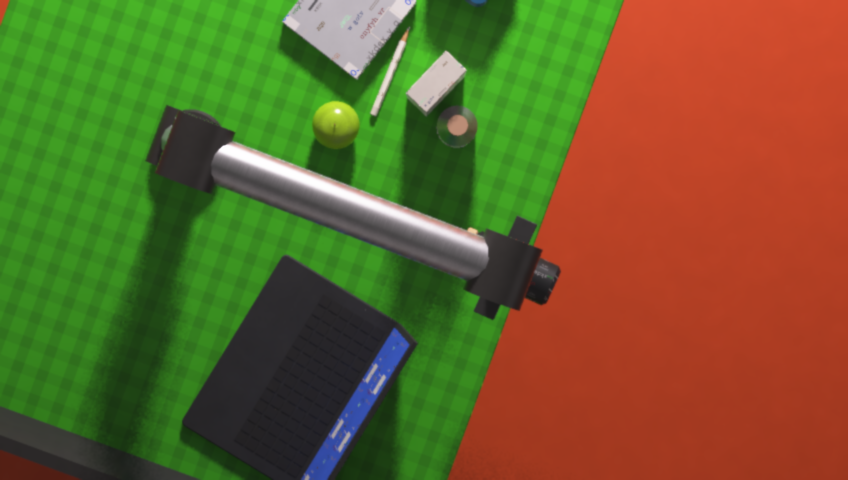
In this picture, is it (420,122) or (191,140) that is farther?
(420,122)

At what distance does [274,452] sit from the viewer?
3350mm

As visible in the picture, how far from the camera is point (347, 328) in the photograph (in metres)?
3.346

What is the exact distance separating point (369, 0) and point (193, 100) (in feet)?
1.025

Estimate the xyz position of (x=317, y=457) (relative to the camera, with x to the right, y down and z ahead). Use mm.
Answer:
(-163, 332, 3323)

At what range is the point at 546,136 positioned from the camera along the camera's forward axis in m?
3.352

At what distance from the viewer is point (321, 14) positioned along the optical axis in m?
3.324

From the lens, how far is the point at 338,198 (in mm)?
2877

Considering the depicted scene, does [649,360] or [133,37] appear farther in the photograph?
[649,360]

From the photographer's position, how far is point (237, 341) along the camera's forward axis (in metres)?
3.348

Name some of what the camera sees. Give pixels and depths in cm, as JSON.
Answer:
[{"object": "pencil", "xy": [389, 74], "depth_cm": 334.1}]

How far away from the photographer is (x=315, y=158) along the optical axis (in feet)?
11.002

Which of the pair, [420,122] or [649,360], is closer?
[420,122]

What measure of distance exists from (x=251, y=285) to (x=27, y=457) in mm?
455

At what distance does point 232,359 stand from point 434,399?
0.318 m

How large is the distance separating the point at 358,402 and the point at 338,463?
136 mm

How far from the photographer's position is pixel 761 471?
13.636ft

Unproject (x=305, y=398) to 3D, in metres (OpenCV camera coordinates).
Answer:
(-0.183, 0.244, 3.349)
